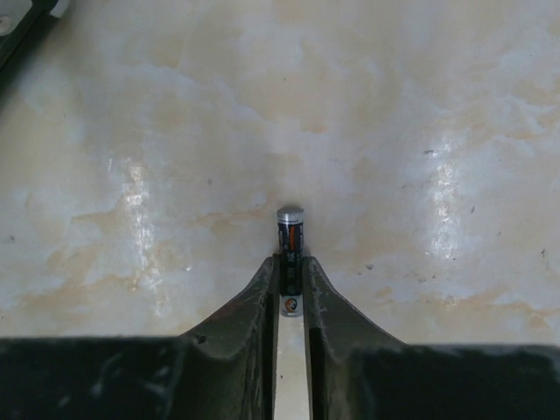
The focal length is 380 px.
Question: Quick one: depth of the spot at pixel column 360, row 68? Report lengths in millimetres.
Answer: 134 mm

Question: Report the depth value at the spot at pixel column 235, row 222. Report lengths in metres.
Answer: 0.150 m

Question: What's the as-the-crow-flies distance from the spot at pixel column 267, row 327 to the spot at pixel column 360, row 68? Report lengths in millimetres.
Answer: 94 mm

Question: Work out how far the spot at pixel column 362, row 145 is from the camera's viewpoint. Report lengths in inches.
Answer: 5.5 in

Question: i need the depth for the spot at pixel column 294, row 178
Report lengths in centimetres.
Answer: 14.4 cm

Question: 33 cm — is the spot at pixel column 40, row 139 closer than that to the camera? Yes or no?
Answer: yes

